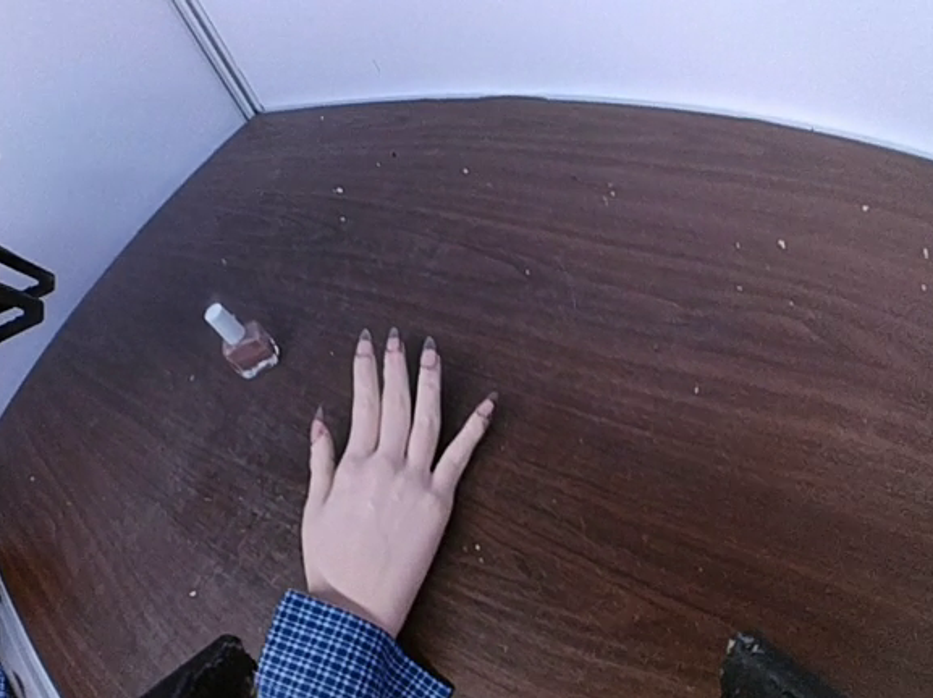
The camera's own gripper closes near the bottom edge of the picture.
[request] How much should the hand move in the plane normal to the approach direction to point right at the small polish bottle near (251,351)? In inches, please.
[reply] The gripper should go 6.9 inches left and 1.9 inches down.
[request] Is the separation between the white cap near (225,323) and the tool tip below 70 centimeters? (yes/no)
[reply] yes
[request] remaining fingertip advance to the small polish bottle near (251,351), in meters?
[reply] 0.305 meters forward.
